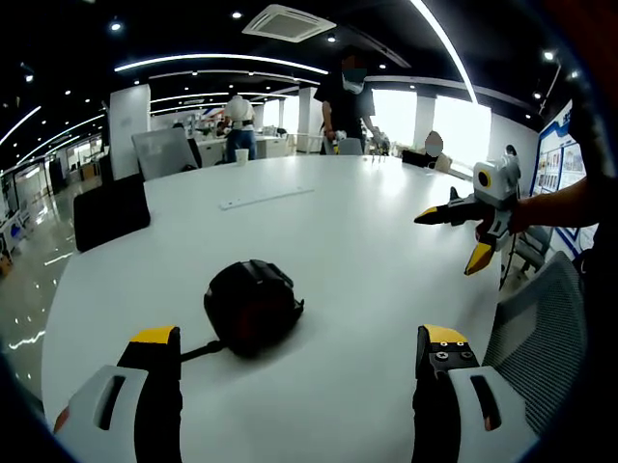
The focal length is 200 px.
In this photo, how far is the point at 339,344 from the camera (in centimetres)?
19.5

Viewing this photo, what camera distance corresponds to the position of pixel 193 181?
2.348 feet

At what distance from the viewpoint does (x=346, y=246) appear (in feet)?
1.203

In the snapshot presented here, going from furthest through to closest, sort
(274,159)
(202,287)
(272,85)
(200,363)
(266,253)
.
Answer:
(272,85)
(274,159)
(266,253)
(202,287)
(200,363)

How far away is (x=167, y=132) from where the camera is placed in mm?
882

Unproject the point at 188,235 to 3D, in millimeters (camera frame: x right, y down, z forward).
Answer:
(-237, 3, 366)

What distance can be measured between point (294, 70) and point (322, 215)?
5.321m

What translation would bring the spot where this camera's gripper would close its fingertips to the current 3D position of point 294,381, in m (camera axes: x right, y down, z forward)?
(-0.013, 0.080, 0.040)

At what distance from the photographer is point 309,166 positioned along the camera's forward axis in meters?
0.979

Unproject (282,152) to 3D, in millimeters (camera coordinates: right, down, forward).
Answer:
(-375, -1346, 3149)

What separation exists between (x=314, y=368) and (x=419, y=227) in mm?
429

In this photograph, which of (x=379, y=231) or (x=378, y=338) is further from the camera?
(x=379, y=231)

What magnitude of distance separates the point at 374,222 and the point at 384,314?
0.273m

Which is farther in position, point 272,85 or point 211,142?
point 272,85

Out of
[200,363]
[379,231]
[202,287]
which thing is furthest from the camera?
[379,231]

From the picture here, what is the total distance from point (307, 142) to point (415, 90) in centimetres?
349.0

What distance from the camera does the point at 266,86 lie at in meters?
5.050

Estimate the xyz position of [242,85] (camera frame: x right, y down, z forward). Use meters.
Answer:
(-1.878, -4.501, 4.710)

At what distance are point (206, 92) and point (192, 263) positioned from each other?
633.6cm

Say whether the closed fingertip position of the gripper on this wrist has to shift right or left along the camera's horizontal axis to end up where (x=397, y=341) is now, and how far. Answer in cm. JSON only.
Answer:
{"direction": "right", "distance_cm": 10.3}

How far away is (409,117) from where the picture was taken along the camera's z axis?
165.58 inches

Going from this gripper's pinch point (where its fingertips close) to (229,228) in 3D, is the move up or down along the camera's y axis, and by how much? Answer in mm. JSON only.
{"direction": "up", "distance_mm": 72}

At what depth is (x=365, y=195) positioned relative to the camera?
637 millimetres

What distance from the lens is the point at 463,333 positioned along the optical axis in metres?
0.188

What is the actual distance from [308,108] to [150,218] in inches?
233.71

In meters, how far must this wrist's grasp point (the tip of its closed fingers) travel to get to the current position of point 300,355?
0.094

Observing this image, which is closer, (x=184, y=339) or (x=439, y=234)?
(x=184, y=339)
